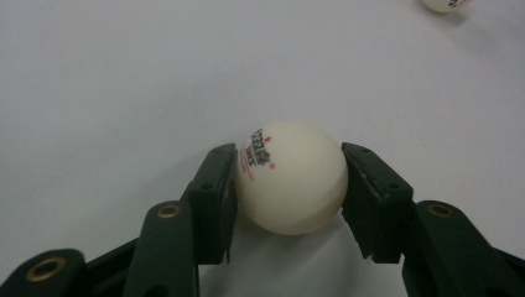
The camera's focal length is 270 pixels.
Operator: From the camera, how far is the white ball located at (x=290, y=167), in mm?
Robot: 74
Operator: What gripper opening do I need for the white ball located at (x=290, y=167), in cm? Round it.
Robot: 3
